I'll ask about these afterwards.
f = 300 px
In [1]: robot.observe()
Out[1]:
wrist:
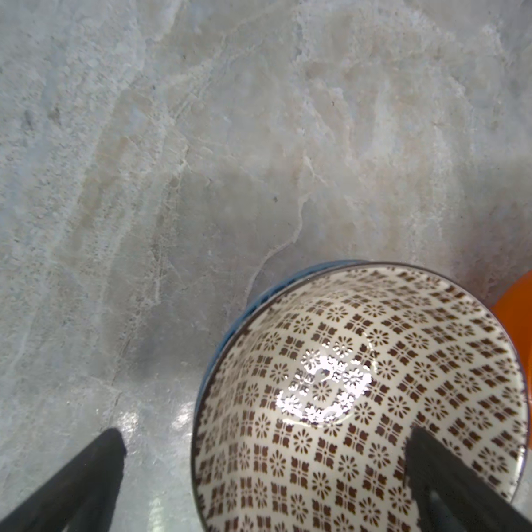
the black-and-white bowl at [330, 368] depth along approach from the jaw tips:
2.2 inches.
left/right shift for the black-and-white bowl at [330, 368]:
Right 1.4 inches.
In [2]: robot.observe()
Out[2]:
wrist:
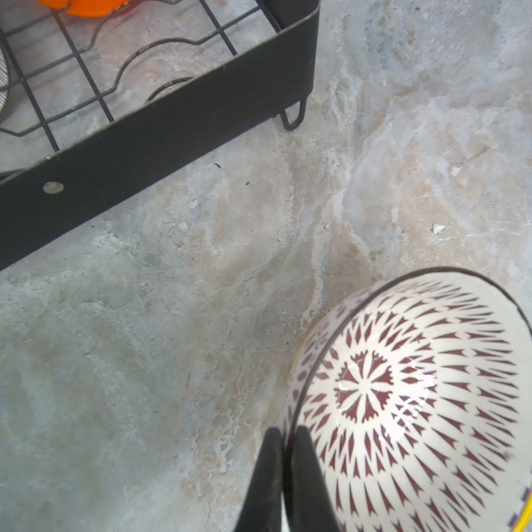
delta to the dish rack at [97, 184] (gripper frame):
Left 3.8 inches; up 2.2 inches; forward 3.9 inches.
